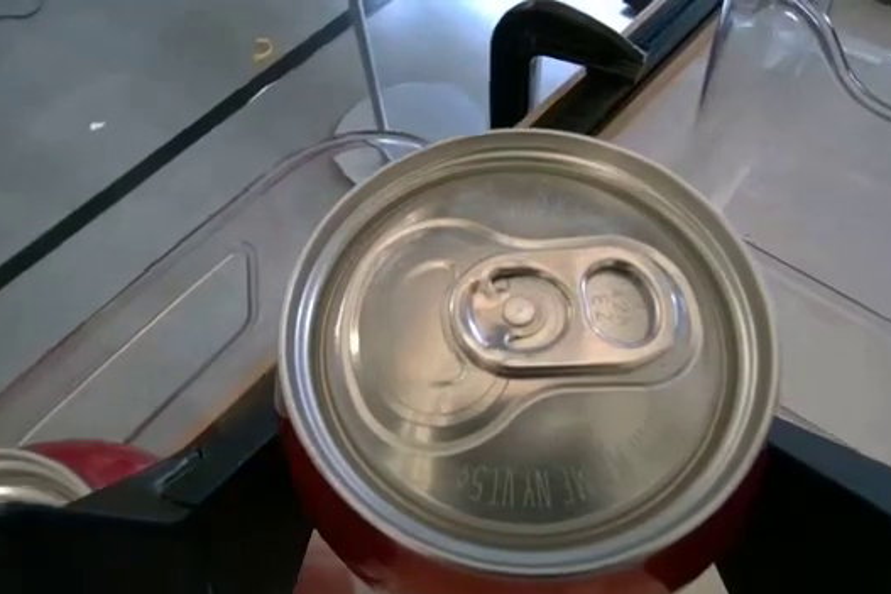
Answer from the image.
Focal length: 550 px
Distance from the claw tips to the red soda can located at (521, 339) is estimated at 5.1 centimetres.
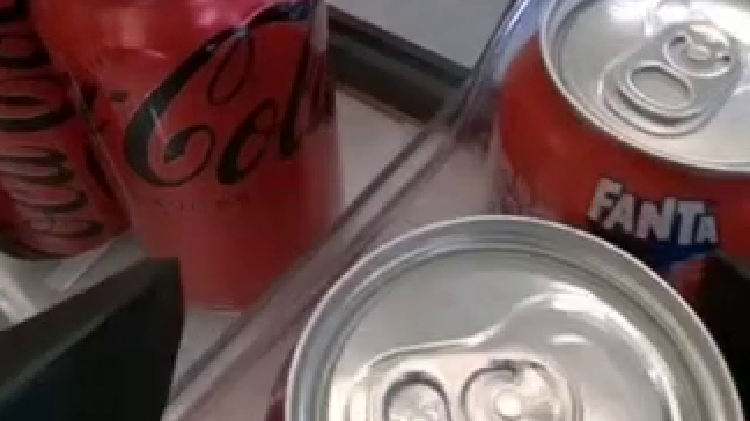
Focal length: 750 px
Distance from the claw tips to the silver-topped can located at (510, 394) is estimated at 1.7 centimetres.
